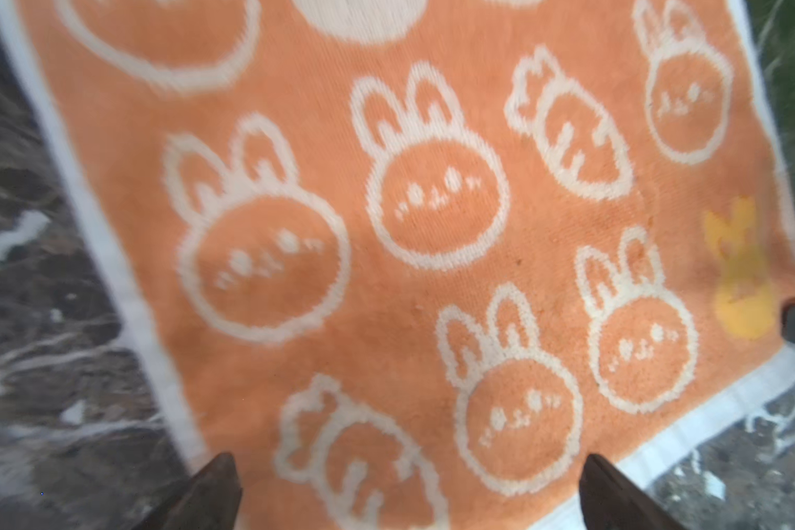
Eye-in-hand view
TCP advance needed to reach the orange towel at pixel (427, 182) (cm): 6.1
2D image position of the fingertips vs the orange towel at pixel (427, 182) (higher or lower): lower
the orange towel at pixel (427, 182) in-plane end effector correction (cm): right: 0.9, up: 5.9
